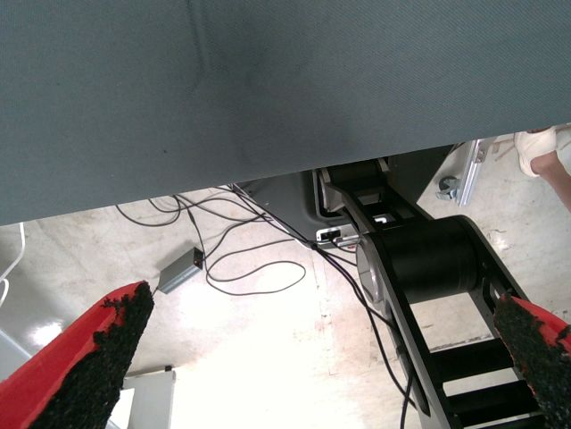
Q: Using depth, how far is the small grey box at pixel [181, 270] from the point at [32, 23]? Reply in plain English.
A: Straight-line distance, the small grey box at pixel [181, 270] to the point at [32, 23]: 49.4 in.
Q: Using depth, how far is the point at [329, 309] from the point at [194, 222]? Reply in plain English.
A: Straight-line distance, the point at [329, 309] to the point at [194, 222]: 31.9 in.
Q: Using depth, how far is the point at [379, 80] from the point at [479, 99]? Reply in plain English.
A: Straight-line distance, the point at [379, 80] to the point at [479, 99]: 2.5 in.
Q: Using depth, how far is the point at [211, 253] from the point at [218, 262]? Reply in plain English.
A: Straight-line distance, the point at [211, 253] to the point at [218, 262]: 2.1 in.
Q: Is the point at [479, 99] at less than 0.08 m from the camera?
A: no
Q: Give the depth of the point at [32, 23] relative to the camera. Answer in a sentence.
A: Looking through the camera, the point at [32, 23] is about 5.7 in away.
